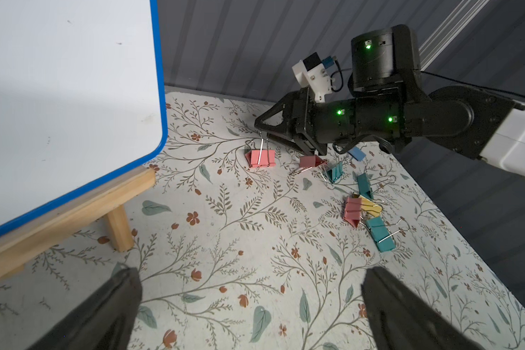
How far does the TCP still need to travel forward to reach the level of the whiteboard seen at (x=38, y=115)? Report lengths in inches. 2.6 inches.
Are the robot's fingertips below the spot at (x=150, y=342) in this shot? No.
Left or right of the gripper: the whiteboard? Left.
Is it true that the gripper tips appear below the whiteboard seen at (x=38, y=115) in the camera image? Yes.
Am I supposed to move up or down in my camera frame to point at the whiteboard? Up.
